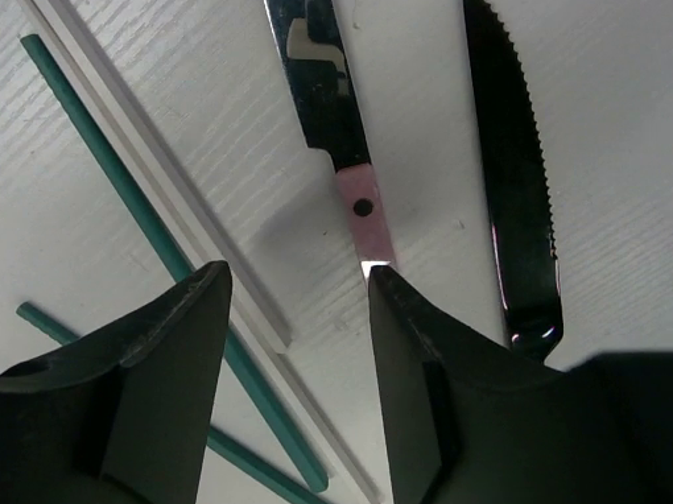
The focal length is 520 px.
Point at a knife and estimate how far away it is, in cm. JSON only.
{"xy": [512, 157], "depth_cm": 15.2}
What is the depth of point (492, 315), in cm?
17.5
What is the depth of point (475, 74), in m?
0.143
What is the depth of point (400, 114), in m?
0.150
